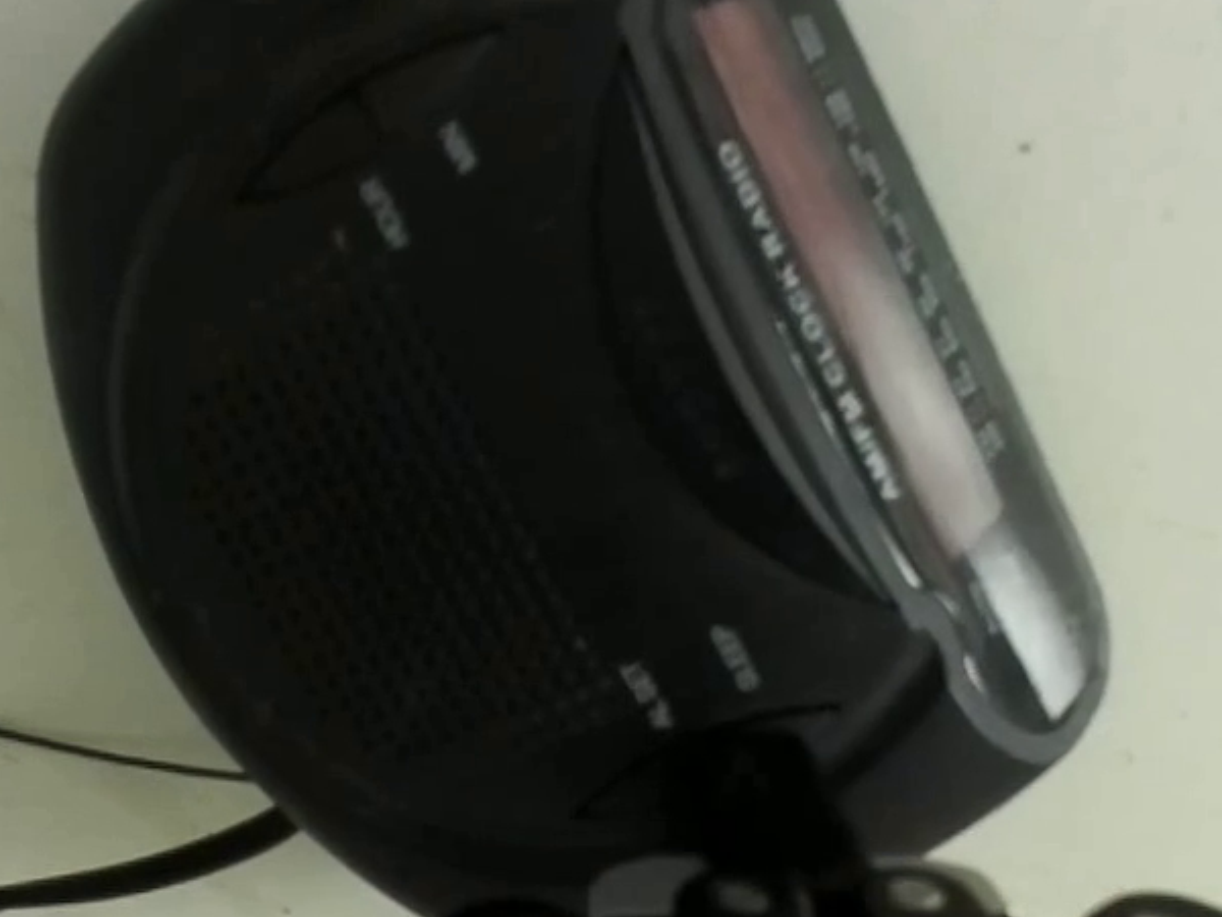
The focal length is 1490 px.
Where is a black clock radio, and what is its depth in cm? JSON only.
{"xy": [394, 439], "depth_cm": 16.0}
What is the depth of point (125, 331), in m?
0.162
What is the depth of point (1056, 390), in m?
0.204
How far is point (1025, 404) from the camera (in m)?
0.205
